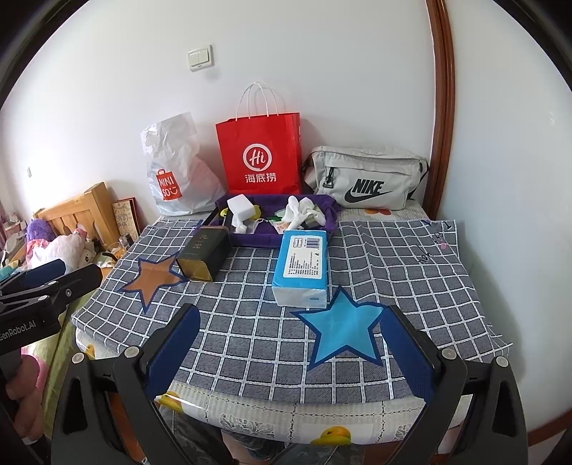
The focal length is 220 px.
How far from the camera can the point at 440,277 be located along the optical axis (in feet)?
1.266

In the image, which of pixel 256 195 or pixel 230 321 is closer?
pixel 230 321

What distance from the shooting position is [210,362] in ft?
0.961

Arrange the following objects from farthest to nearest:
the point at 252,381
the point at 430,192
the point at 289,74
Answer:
the point at 430,192 → the point at 289,74 → the point at 252,381

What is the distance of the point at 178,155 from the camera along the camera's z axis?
0.526 m

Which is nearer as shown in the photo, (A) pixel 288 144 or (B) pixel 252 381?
(B) pixel 252 381

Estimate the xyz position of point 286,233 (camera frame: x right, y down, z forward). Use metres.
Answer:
(-0.008, -0.022, 0.457)

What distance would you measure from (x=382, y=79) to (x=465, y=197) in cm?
45.1

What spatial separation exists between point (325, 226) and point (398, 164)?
0.301 m

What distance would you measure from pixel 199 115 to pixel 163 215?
372mm

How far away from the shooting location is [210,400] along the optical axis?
0.800 feet

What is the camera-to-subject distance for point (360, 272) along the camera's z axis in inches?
16.77

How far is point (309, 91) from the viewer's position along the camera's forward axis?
56.4 cm

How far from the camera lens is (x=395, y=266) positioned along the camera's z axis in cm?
42.5

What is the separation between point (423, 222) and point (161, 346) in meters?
0.647

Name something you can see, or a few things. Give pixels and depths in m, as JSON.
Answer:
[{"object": "checked tabletop", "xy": [393, 272], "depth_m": 0.412}, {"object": "blue star", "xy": [343, 329], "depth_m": 0.327}]

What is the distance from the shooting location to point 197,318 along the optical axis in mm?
103

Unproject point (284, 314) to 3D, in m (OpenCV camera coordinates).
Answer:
(-0.011, 0.122, 0.362)
